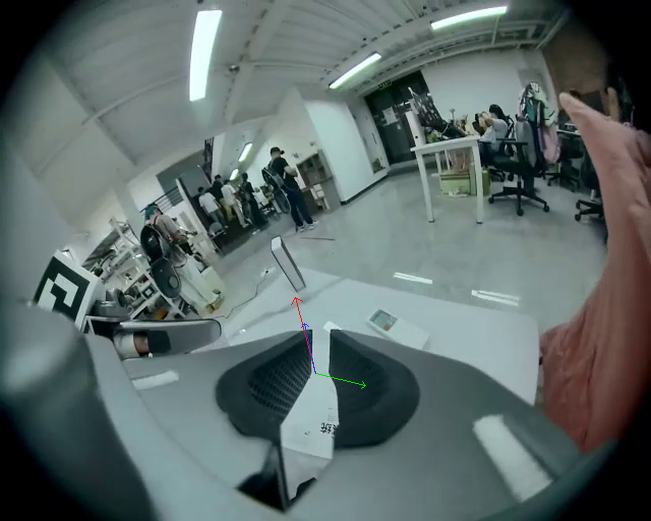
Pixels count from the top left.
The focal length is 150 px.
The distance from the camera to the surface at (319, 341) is 40.8 centimetres.
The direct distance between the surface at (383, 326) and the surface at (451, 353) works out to 16.5 centimetres.
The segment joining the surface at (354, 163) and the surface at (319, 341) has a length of 384.6 centimetres.
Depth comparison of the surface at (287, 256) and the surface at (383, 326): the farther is the surface at (287, 256).
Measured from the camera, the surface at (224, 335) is 58.4 centimetres away.
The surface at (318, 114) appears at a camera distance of 252.8 centimetres.
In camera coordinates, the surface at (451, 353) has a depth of 23.2 centimetres.
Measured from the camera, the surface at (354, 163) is 329.6 centimetres away.
